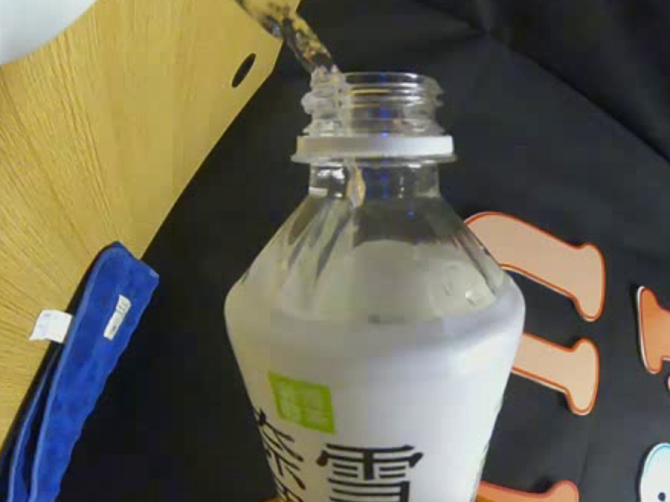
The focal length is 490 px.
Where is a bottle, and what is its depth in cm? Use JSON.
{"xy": [371, 304], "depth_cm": 7.9}
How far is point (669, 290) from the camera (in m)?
0.919
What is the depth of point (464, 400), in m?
0.083
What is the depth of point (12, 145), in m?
0.191
